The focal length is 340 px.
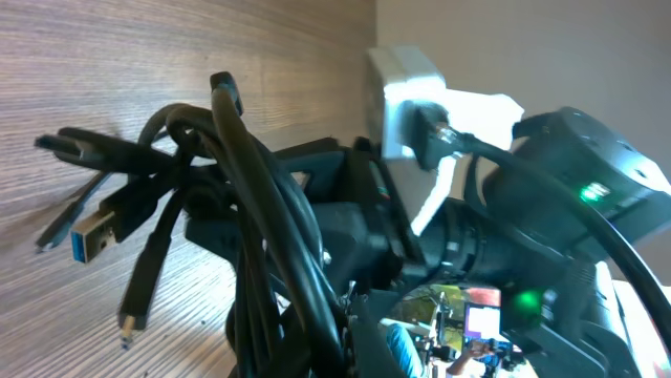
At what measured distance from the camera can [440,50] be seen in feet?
2.55

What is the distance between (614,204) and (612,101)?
2.245ft

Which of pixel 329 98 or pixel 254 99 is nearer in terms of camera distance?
pixel 254 99

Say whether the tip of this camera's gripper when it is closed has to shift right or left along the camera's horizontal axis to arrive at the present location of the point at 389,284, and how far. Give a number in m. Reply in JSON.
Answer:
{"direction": "right", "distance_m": 0.027}

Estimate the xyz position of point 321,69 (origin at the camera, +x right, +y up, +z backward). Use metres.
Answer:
(-0.026, 0.210, -0.593)

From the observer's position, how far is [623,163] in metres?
0.16

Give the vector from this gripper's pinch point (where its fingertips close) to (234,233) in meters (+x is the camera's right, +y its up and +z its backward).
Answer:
(-0.047, 0.013, -0.066)

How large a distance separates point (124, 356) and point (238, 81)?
313mm

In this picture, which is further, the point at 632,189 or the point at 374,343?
the point at 632,189

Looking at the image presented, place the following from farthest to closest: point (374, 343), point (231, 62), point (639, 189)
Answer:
point (231, 62) → point (639, 189) → point (374, 343)

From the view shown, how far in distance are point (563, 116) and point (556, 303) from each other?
107 mm

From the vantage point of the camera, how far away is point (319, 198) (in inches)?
7.90

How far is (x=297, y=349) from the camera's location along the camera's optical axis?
63mm

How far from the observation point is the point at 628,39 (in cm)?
63.6

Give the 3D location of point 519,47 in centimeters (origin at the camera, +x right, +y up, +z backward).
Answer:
(39.0, 30.2, -71.7)

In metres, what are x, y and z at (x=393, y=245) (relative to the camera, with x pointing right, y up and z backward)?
(0.027, -0.026, -0.160)

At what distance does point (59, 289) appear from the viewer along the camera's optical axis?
25.8 cm

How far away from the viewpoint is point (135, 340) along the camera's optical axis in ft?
1.04

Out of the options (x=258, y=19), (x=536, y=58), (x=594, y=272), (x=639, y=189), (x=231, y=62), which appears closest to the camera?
(x=639, y=189)

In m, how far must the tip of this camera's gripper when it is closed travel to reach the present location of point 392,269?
0.07

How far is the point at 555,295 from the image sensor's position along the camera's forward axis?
0.20m

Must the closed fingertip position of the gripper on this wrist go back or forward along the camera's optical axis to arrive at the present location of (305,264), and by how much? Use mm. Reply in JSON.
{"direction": "back", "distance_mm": 21}

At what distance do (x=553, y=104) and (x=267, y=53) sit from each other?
61.1cm

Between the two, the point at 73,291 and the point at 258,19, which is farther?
the point at 258,19

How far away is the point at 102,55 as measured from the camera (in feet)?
0.89

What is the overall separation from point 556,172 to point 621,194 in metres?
0.03

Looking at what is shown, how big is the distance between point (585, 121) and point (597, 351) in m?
0.13
